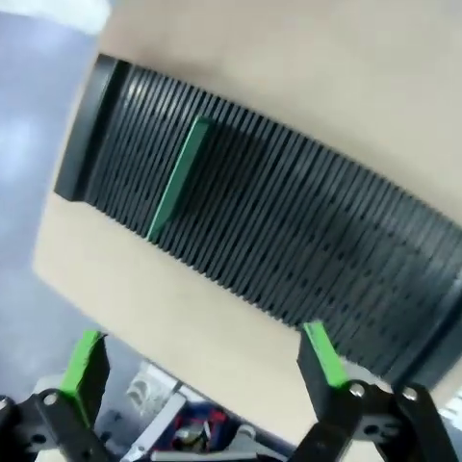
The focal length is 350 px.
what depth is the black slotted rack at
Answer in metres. 0.329 m.
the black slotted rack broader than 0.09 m Yes.
